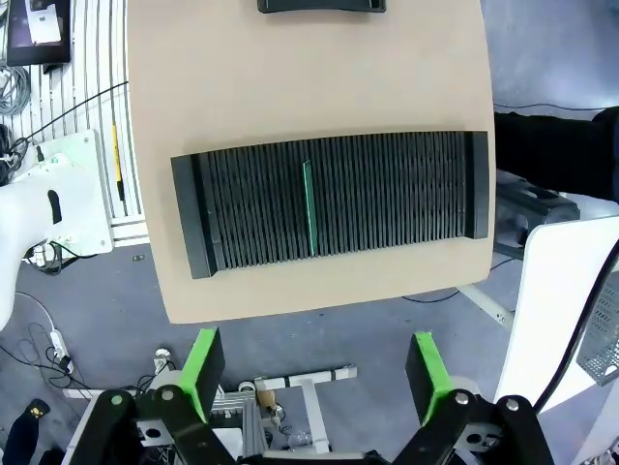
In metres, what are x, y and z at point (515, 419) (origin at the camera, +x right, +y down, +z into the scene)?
(0.060, 0.051, 0.077)

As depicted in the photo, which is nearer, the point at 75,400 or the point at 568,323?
the point at 568,323

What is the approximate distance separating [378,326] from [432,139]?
134.9 centimetres

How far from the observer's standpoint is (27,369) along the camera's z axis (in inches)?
58.79

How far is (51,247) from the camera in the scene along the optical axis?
555 mm

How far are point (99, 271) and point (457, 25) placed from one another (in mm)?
1648

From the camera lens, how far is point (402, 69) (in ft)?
1.599

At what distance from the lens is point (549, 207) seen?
1.151 meters

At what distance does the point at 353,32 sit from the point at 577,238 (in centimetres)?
67.1

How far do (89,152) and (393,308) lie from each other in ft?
4.907

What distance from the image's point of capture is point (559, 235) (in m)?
0.626

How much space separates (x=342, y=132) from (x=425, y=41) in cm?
21.5

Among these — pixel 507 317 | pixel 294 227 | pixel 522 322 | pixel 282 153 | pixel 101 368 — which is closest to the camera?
pixel 282 153

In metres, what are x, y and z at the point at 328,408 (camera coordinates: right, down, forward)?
(0.114, 0.947, 1.817)

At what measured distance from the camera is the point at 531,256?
626mm

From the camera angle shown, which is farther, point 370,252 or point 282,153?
point 370,252

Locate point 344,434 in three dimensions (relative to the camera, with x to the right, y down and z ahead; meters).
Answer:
(0.225, 1.186, 1.902)

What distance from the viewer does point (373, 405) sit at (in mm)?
1860

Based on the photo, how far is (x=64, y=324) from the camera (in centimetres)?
146.1

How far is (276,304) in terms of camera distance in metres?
0.567

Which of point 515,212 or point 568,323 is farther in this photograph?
point 515,212

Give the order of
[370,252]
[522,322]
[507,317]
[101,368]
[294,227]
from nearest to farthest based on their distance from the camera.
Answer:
[294,227]
[370,252]
[522,322]
[507,317]
[101,368]

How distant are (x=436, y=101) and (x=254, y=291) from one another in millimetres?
432
